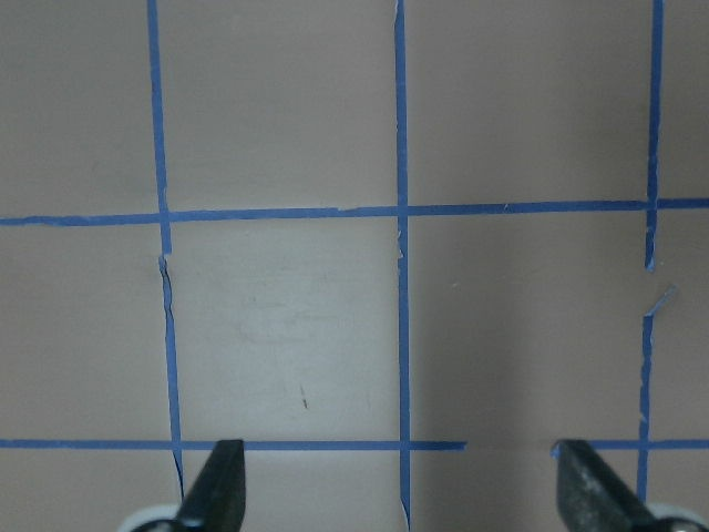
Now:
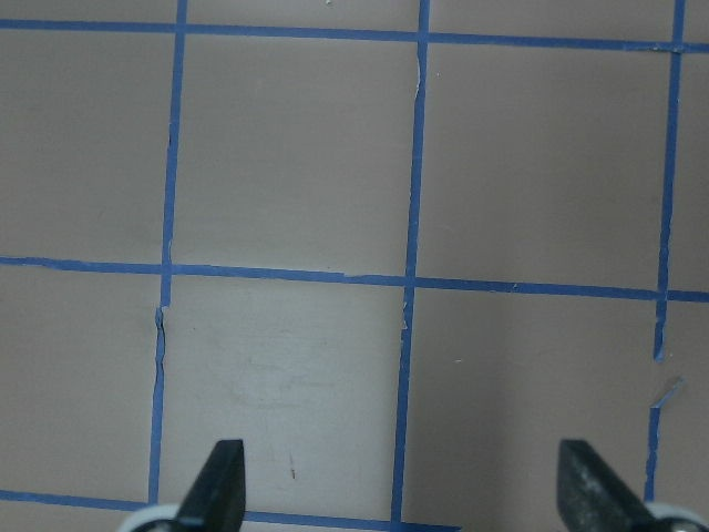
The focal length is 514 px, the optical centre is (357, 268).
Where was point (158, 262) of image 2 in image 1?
[156, 210]
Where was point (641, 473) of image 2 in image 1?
[637, 380]
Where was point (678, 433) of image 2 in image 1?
[672, 338]
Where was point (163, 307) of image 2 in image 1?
[165, 255]
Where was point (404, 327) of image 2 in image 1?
[400, 256]
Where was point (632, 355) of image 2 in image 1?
[624, 266]
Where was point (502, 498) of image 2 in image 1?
[504, 410]
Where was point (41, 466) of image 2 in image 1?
[67, 414]
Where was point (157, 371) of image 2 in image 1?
[166, 317]
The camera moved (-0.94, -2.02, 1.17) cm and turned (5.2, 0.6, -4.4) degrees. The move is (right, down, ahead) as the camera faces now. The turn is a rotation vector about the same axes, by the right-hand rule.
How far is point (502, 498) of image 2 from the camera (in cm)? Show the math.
Match in image 1: (504, 410)
Lens distortion: small
With the camera's turn undone = (504, 410) rotated by (-5.2, -0.6, 4.4) degrees = (489, 472)
Disparity in y = 472 - 498 = -26 px
Pixels from centre = 472 - 268 = 204 px
Depth = (focal length * move down - pixels from centre * move ahead) / disparity = (514 * (-2.02) - 204 * 1.17) / (-26) = (-1038.28 - 238.68) / (-26) = -1276.96 / (-26) = 49.1 cm
